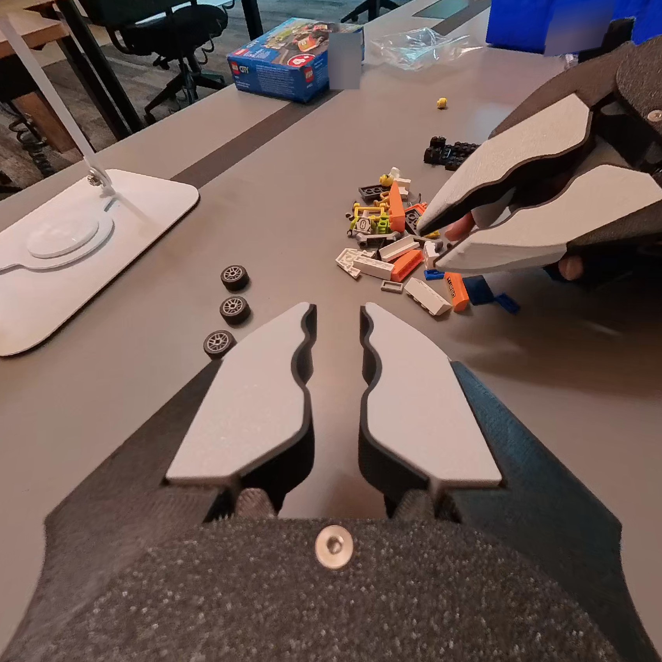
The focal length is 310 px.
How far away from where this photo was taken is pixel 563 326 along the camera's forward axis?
8.06 inches

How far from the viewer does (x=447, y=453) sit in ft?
0.221

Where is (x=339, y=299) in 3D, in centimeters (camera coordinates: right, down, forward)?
(0.8, -2.4, 24.0)

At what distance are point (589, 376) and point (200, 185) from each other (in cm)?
39.1

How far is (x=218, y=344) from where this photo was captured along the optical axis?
0.708 feet

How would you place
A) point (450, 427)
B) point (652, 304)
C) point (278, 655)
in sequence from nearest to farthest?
point (278, 655)
point (450, 427)
point (652, 304)

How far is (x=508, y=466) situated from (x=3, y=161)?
3107mm

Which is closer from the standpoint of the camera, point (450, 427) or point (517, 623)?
point (517, 623)

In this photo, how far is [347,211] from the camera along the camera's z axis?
0.299 m

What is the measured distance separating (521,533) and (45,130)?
2859mm

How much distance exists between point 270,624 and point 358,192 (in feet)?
1.075

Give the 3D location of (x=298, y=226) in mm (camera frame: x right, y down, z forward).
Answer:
(-29, -97, 293)

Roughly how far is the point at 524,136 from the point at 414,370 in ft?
0.468

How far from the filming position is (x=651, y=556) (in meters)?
0.136

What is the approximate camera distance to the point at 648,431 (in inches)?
6.47

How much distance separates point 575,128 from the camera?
0.143m

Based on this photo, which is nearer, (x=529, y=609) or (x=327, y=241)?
(x=529, y=609)

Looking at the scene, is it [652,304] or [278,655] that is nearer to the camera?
[278,655]

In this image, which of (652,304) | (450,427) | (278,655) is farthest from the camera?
(652,304)

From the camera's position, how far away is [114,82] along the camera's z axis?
3.703ft

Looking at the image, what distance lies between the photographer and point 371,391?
0.084 m

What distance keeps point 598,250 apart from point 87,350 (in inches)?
12.73

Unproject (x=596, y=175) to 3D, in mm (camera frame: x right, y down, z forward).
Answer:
(119, -69, 136)
